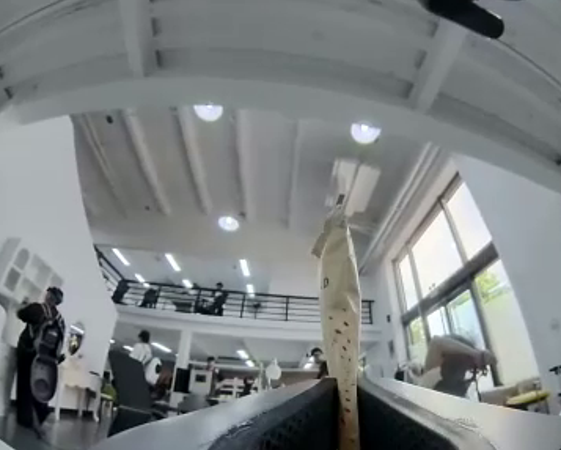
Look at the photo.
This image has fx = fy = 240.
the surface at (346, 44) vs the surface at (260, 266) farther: surface at (260, 266)
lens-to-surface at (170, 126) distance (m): 5.4
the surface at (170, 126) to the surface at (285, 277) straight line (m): 4.7
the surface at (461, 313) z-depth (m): 3.1
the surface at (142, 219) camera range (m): 7.2
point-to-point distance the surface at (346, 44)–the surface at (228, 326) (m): 5.9
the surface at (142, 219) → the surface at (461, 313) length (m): 8.5
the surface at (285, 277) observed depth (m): 6.4
